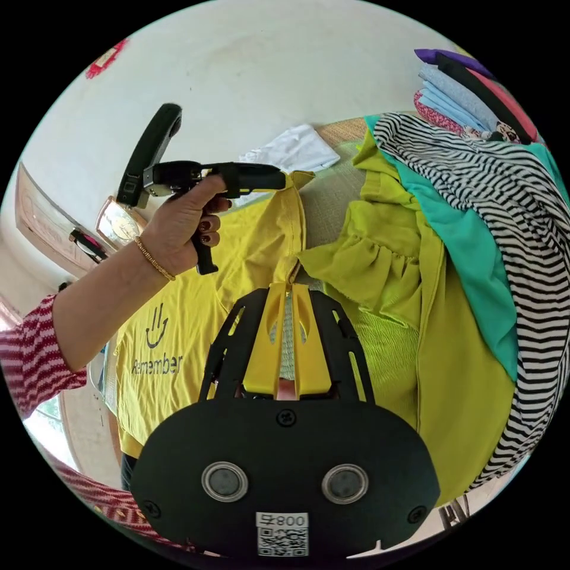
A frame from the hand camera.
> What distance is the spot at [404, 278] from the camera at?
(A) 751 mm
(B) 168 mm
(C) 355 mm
B
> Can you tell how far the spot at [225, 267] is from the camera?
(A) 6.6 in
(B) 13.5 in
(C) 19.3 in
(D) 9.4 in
B
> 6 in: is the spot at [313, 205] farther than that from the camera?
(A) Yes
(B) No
A
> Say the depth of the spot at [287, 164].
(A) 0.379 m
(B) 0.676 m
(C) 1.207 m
A
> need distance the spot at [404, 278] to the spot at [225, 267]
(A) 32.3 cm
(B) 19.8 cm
A
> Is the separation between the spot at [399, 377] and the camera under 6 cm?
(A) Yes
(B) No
B
